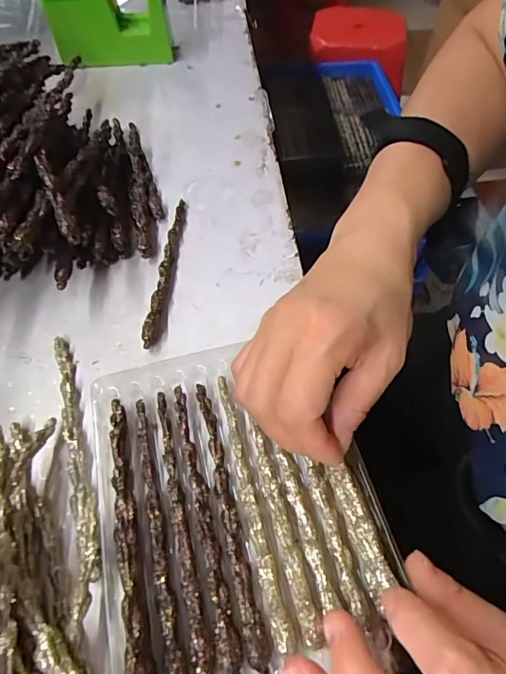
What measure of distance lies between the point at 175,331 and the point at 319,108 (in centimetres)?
98.0

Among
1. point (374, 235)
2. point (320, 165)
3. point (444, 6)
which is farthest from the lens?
point (444, 6)

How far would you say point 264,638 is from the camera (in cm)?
21.6

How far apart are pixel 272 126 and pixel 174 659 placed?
448 mm

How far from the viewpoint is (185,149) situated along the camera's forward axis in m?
0.445

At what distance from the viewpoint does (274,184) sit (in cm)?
41.5

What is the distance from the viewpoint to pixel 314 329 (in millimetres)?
216

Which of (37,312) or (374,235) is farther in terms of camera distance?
(37,312)

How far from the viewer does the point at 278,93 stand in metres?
1.075

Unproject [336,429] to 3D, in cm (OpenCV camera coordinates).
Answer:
(4.4, 4.8, 23.8)

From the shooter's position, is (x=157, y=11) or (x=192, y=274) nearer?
(x=192, y=274)

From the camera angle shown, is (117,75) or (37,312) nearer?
(37,312)

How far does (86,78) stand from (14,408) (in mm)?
417

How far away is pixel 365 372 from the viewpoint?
0.236 metres

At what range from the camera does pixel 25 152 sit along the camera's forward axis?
1.062ft

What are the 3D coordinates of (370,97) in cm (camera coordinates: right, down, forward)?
(28.8, -58.5, 108.9)

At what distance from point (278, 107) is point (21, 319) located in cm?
92.9

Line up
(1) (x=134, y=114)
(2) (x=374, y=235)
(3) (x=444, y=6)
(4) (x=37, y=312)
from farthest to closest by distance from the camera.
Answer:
(3) (x=444, y=6)
(1) (x=134, y=114)
(4) (x=37, y=312)
(2) (x=374, y=235)

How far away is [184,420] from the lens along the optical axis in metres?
0.276

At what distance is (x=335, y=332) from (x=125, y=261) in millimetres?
211

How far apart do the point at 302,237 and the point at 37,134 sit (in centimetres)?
52.9

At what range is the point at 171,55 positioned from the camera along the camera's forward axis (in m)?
0.545

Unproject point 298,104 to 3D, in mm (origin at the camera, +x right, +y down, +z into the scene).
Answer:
(109, -560, 1079)
